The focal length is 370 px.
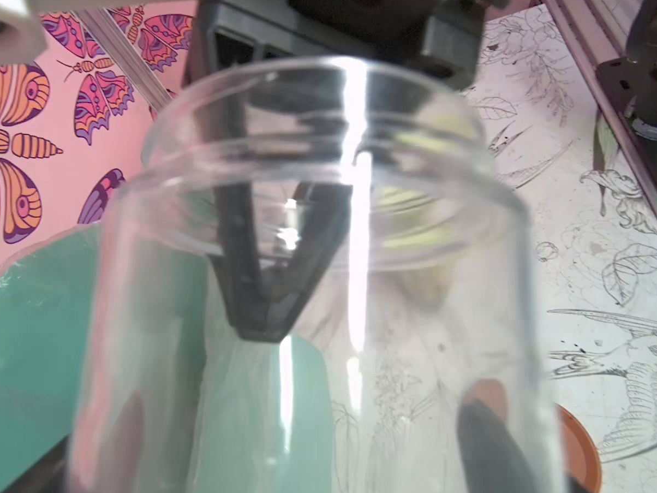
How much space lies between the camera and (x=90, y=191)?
591mm

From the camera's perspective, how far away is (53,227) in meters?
0.53

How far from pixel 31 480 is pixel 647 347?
0.43 metres

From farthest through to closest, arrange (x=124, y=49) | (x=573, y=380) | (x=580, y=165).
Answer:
1. (x=124, y=49)
2. (x=580, y=165)
3. (x=573, y=380)

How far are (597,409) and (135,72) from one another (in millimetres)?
830

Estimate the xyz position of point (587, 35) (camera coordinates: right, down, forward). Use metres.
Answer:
(0.354, -0.273, 0.522)

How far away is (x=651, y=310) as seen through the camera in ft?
1.17

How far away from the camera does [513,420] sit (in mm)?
128

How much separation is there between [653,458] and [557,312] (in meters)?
0.12

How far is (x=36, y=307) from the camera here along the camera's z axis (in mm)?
273

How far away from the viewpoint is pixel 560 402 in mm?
344

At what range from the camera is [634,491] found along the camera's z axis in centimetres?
30.8

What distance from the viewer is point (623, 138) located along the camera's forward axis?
0.44 m

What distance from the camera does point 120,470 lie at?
0.07 metres

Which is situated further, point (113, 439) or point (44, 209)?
point (44, 209)

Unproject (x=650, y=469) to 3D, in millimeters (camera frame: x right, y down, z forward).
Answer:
(240, 156, 311)

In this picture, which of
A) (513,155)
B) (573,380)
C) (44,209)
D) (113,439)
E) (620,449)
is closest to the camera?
(113,439)

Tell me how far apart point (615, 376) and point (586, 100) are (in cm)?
31.2

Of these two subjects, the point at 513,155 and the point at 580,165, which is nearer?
the point at 580,165

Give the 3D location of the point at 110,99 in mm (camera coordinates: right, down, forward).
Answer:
(-410, -259, 641)

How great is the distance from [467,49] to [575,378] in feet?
1.16

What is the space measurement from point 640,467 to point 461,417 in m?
0.33

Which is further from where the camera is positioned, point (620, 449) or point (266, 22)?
point (620, 449)
